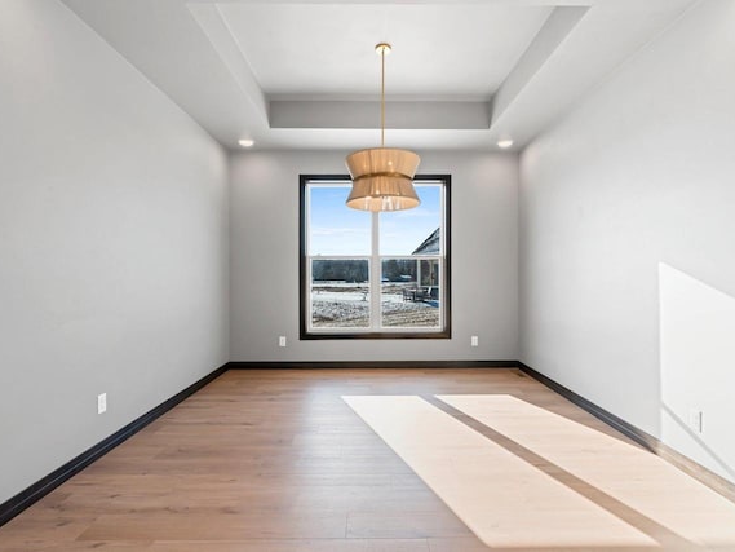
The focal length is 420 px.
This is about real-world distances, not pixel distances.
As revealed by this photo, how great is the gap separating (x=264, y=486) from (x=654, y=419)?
248 cm

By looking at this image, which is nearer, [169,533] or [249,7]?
[169,533]

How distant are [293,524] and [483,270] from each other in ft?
12.7

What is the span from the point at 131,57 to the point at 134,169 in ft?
2.48

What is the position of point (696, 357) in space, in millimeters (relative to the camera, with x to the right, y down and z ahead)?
(1890, 467, 2387)

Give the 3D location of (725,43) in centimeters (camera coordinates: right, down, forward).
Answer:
(186, -121, 216)

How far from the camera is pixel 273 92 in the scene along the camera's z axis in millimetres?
4216

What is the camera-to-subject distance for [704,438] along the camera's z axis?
232 centimetres

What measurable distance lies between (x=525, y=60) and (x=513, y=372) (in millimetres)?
3280

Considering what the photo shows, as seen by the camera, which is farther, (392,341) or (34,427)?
(392,341)

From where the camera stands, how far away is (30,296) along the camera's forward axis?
85.2 inches

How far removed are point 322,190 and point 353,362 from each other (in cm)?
218

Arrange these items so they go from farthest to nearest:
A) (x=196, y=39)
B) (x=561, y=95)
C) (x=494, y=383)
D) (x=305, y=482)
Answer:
1. (x=494, y=383)
2. (x=561, y=95)
3. (x=196, y=39)
4. (x=305, y=482)

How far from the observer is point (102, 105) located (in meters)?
2.74

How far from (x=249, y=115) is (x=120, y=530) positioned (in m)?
3.41

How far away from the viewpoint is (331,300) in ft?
17.5

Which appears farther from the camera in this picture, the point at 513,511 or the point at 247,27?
the point at 247,27

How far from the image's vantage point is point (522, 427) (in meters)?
3.17

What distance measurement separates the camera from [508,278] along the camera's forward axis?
5.16m

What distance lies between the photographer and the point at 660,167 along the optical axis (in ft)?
8.69

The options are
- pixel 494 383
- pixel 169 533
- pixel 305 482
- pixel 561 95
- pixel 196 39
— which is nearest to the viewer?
pixel 169 533

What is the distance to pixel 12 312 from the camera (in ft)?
6.75

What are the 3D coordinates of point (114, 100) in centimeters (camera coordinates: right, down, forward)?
(-170, -118, 286)
